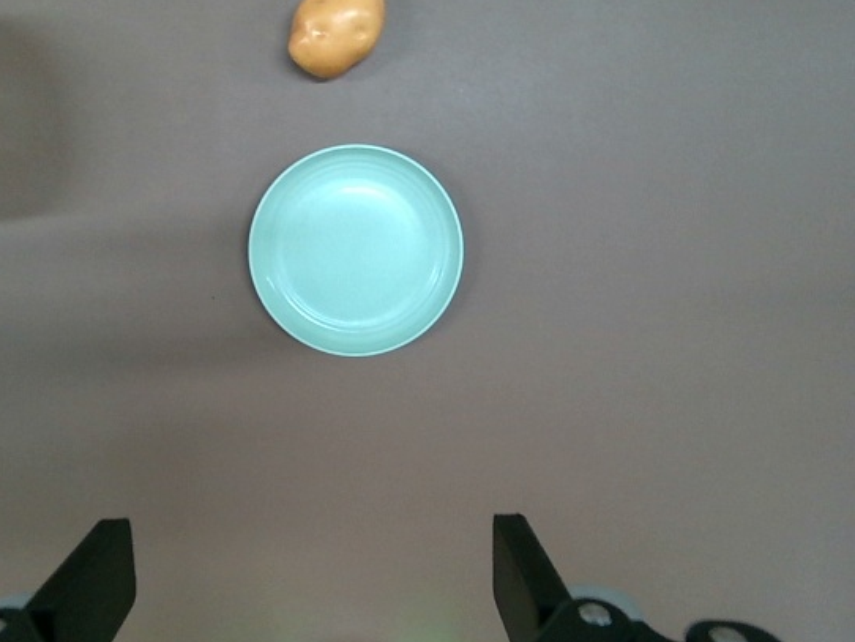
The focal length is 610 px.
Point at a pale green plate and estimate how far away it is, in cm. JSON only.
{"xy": [357, 251], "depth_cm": 56.4}
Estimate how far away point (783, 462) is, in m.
0.637
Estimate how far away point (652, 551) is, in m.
0.658
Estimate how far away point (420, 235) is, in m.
0.561
